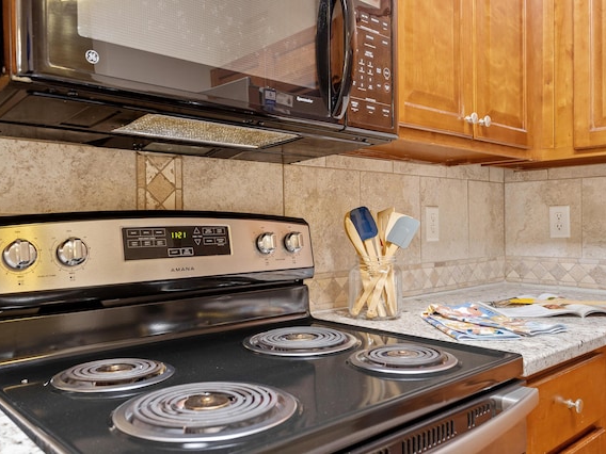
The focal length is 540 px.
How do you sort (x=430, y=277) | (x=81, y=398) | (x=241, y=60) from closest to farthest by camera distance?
(x=81, y=398), (x=241, y=60), (x=430, y=277)

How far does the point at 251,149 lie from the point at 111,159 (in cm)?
29

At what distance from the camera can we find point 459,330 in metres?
1.16

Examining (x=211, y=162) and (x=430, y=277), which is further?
(x=430, y=277)

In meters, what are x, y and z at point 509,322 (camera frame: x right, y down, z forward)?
(0.48, 0.22, 1.26)

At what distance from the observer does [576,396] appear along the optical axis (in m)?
1.16

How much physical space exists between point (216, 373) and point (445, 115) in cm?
88

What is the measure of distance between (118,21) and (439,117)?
857 mm

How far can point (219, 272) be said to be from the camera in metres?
1.11

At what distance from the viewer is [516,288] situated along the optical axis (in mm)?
2004

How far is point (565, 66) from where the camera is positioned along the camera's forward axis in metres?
1.65

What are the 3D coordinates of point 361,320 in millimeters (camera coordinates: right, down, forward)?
(143, 230, 1325)

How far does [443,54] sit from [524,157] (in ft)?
1.66

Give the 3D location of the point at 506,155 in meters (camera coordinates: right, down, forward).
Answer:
(0.60, -0.21, 1.59)

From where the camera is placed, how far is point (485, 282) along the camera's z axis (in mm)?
2029

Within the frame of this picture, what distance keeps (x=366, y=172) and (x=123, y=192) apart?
0.75 metres

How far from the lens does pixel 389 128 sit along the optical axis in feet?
3.75

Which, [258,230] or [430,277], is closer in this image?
[258,230]

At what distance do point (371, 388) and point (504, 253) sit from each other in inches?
60.1

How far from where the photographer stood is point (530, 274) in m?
2.04

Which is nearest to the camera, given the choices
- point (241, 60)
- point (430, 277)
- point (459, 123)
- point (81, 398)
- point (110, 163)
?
point (81, 398)

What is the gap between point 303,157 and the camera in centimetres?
131

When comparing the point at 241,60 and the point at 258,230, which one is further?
the point at 258,230
